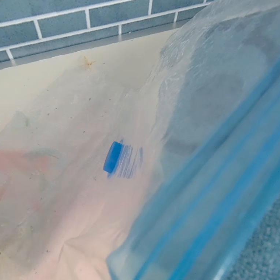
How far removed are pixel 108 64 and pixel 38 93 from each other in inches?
5.15

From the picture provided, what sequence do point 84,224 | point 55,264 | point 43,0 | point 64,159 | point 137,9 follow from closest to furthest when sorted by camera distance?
point 55,264 → point 84,224 → point 64,159 → point 43,0 → point 137,9

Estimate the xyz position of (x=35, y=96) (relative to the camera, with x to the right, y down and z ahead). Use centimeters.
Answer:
(-17.5, -6.5, 41.6)

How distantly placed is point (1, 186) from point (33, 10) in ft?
0.879

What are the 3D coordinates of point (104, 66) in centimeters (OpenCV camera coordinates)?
(-6.5, -12.0, 45.8)

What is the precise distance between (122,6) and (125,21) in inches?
1.14

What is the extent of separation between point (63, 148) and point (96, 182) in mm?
73

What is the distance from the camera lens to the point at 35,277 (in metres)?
0.286

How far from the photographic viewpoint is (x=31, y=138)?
37.8 centimetres

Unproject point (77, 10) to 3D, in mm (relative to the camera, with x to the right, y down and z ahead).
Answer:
(-108, -205, 449)

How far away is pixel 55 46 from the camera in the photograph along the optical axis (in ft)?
1.580

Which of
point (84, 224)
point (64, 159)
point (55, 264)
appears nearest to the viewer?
point (55, 264)

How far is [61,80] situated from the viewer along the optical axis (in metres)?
0.435

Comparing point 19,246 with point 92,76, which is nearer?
point 19,246

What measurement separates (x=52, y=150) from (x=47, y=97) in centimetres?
9.5

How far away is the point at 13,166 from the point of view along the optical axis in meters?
0.354

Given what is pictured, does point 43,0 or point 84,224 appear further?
point 43,0

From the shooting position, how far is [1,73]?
1.419ft

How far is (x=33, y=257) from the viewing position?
0.973ft

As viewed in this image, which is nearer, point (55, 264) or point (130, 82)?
point (55, 264)

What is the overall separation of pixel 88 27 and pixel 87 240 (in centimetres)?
36.1

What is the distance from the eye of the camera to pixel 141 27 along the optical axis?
0.524 metres

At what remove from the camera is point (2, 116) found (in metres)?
0.393
